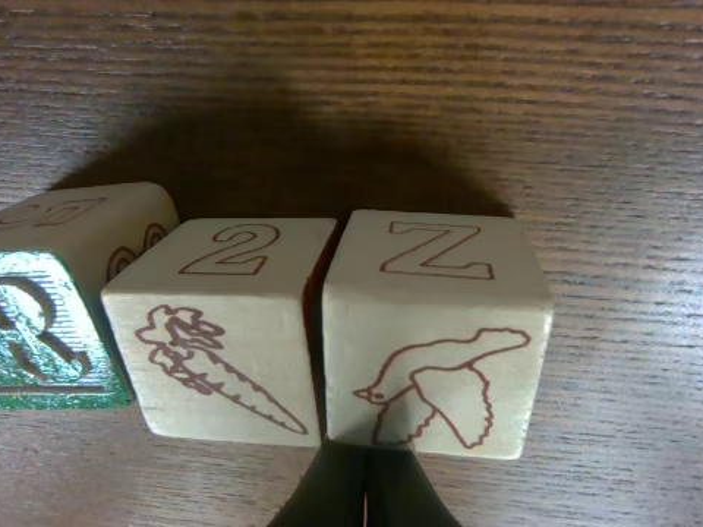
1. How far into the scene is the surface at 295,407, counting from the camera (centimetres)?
about 7.5 centimetres
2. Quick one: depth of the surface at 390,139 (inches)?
about 3.3 inches
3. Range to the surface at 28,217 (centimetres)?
about 8.2 centimetres
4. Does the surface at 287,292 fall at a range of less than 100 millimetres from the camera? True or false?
true
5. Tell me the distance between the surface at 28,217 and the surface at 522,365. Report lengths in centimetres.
about 8.4 centimetres
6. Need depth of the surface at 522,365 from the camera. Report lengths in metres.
about 0.065 metres
